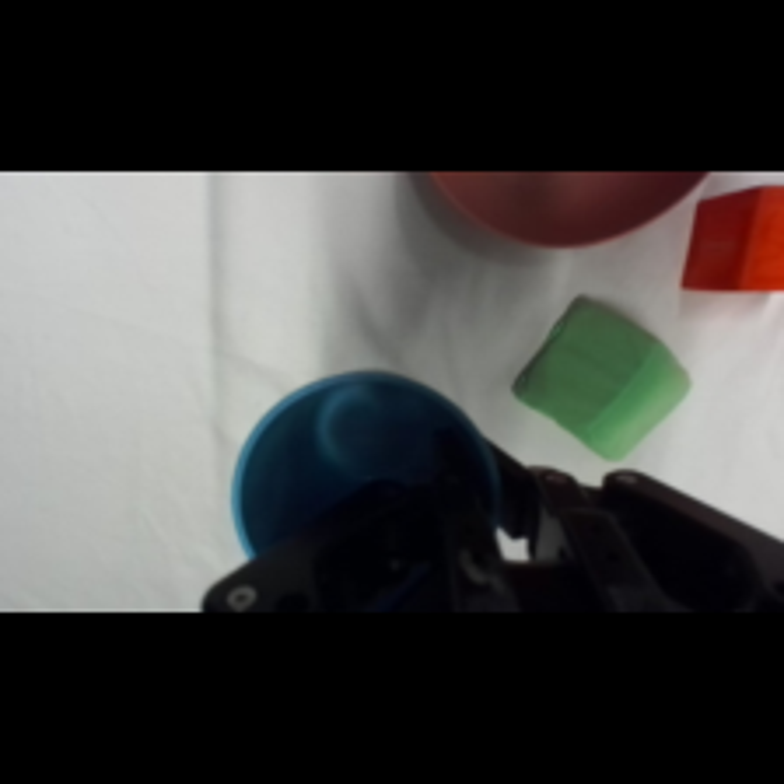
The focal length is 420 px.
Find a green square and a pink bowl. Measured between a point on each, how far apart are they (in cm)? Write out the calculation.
Green square: at (607, 383), depth ≈ 27.6 cm
Pink bowl: at (537, 208), depth ≈ 27.4 cm
Difference in the image plane ≈ 12.3 cm
Depth difference = 27.6 − 27.4 = 0.2 cm
Total distance = √(difference in the image plane² + depth difference²) = √(12.3² + 0.2²) = 12.3 cm
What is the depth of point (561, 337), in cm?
29.6
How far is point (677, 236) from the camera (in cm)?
29.0
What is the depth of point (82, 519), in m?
0.37
